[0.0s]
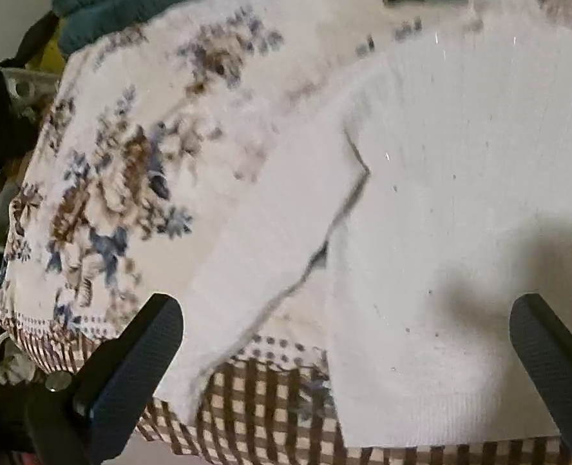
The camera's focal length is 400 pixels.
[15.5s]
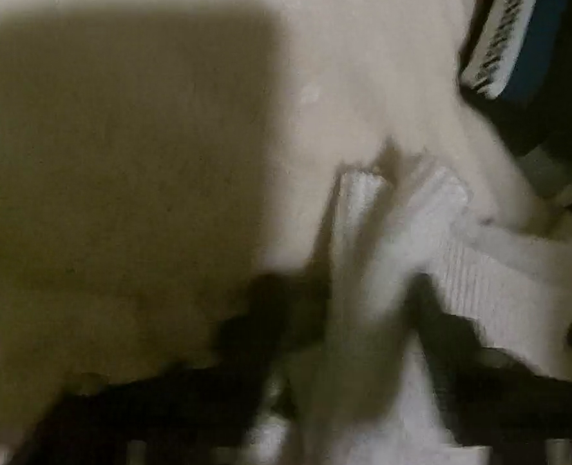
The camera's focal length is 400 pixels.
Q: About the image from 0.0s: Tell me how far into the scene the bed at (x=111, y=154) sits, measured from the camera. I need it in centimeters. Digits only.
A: 68.0
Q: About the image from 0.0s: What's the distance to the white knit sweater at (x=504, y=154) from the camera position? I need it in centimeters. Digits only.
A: 39.1
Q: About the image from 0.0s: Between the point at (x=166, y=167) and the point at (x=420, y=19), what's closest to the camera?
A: point at (x=420, y=19)
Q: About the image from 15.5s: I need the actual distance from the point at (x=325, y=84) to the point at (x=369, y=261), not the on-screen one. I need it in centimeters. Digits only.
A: 5.3
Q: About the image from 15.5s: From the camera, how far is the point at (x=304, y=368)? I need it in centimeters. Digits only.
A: 11.5
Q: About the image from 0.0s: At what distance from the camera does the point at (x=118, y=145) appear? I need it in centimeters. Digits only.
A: 67.9
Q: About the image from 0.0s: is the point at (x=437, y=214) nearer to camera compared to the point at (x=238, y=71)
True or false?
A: True.
